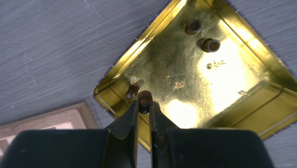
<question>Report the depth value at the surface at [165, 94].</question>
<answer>21.7 cm.</answer>
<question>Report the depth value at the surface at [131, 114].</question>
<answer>10.5 cm.</answer>
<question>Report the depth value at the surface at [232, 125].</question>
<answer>21.0 cm.</answer>
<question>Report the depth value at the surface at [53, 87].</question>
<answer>25.6 cm.</answer>
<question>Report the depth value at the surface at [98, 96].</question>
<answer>18.8 cm.</answer>
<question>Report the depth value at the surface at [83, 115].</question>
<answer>23.6 cm.</answer>
